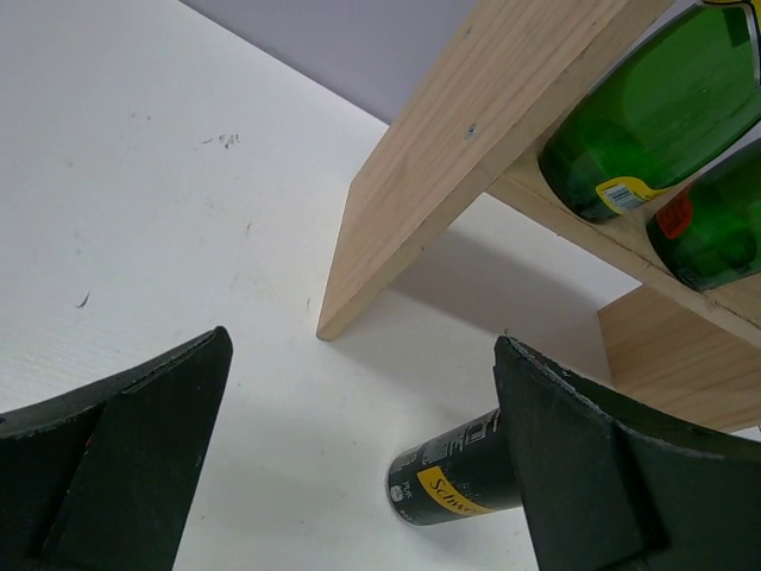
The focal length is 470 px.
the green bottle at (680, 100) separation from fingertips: 0.184 metres
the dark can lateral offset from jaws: Right 0.055 metres
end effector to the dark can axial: 0.012 metres
